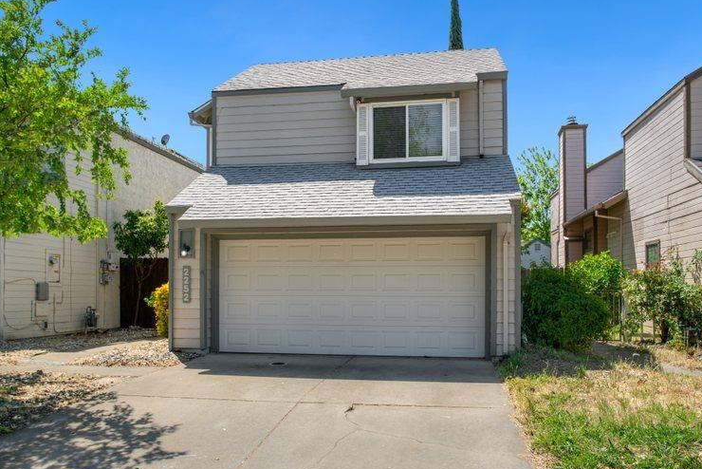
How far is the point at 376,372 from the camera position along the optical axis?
26.8 feet

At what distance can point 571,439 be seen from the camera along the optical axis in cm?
476

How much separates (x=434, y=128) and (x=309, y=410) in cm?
636

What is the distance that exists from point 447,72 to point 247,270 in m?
5.63

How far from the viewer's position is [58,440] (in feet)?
17.5

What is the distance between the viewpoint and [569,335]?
9357mm

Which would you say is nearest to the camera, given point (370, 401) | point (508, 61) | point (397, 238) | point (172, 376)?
point (370, 401)

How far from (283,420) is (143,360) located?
439 centimetres

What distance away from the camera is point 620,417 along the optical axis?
5356 mm

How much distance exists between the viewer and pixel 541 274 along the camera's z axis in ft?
33.6

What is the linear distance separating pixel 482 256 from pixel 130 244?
9389 mm

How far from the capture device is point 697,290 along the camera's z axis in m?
10.6

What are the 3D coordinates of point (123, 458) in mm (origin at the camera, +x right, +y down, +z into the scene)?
(-2025, 1991, 4817)

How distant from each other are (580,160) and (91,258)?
1588 cm

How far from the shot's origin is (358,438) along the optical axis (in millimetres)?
5231

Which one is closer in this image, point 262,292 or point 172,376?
point 172,376

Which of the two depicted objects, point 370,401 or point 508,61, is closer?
point 370,401

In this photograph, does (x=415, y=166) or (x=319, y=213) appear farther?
(x=415, y=166)

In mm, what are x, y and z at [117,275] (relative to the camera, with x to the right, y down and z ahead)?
(-6612, 1167, 15352)

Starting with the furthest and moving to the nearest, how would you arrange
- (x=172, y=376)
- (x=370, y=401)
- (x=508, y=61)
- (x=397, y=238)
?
(x=508, y=61), (x=397, y=238), (x=172, y=376), (x=370, y=401)

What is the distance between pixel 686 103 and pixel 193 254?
1047 cm

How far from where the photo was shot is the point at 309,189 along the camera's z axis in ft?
32.8

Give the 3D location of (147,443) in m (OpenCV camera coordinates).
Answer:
(-1.94, 2.00, 5.16)
